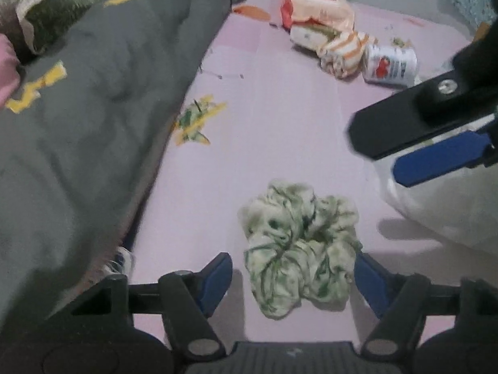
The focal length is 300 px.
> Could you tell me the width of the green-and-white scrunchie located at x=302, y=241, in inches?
~2.5 inches
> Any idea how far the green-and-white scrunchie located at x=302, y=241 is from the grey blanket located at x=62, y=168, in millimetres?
~160 millimetres
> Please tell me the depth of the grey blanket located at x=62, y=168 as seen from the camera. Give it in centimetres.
~15.1 centimetres
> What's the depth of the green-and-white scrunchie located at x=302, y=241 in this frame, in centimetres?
~16.8 centimetres
